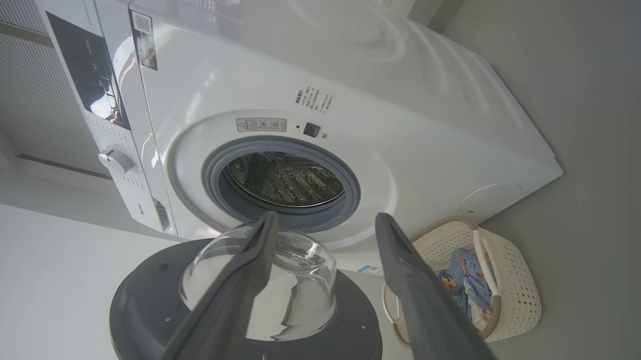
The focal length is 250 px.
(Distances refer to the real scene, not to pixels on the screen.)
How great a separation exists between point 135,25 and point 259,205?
0.46m

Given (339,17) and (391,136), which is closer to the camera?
(391,136)

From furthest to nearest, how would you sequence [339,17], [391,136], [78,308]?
[78,308]
[339,17]
[391,136]

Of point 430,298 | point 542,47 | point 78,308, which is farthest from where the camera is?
point 78,308

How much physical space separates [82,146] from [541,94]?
2.58m

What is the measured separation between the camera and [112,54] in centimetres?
30.3

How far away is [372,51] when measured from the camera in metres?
0.40

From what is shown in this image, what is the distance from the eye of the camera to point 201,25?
0.28m

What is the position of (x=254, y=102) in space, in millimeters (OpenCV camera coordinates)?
(-93, -137, 346)

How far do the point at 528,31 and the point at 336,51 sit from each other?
1.903 feet

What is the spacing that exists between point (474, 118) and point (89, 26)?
55.0 cm

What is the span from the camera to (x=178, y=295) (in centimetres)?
38.3

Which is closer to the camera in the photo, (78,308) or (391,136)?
(391,136)

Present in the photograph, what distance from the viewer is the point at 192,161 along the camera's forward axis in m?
0.47

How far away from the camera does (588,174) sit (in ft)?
1.33

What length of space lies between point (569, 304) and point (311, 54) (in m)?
0.56

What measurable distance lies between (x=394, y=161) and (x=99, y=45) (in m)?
0.44

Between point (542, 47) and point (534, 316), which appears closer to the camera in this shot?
point (534, 316)

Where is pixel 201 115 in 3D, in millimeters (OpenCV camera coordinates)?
(-178, -127, 368)

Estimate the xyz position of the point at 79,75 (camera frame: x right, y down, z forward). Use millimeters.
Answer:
(-348, -180, 340)

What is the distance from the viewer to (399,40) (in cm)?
48.6

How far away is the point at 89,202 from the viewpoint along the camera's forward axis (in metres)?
1.79

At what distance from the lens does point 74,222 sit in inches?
64.91
